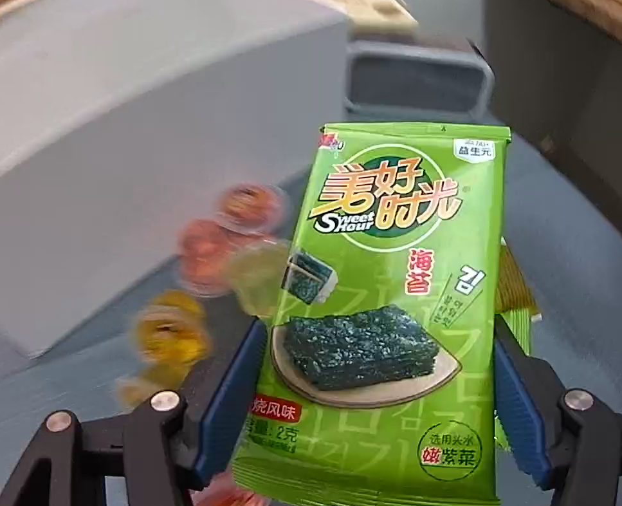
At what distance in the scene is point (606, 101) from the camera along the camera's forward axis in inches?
37.48

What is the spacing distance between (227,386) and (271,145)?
0.568ft

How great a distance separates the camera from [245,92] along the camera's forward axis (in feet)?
0.630

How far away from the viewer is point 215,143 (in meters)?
0.201

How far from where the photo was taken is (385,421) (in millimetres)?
95

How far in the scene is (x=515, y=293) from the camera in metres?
0.207

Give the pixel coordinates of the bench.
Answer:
(606,288)

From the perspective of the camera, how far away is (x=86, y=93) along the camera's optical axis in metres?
0.301

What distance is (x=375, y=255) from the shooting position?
11.7cm

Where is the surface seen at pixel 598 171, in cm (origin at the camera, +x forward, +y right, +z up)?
(110.4, 100.4, 27.4)

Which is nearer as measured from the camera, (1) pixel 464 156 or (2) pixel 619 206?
(1) pixel 464 156

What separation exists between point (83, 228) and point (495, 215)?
0.179 metres

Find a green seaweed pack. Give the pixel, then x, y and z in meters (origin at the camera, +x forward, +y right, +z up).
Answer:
(387,308), at (0.109, 0.021, -0.016)

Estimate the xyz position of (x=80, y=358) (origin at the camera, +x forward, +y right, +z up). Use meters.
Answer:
(0.208, -0.143, -0.066)

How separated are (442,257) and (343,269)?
3.0 centimetres

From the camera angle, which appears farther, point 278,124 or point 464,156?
point 278,124

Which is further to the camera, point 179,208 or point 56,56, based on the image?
point 56,56

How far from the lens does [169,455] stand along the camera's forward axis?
6.5 centimetres

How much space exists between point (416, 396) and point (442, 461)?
0.061 ft
